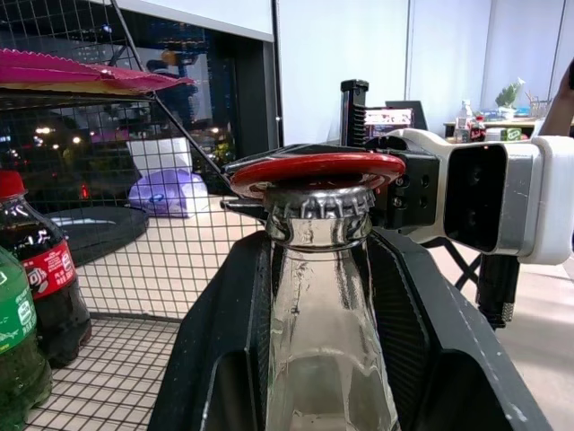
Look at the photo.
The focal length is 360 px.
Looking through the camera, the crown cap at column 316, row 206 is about 7.4 centimeters away.
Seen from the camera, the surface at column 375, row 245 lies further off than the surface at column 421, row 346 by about 2.6 centimeters.
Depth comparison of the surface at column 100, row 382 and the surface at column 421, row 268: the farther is the surface at column 100, row 382.
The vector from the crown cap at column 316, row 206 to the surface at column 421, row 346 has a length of 3.3 centimeters.
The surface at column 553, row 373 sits 25.7 centimeters from the camera.
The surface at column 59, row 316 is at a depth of 28.7 centimeters.
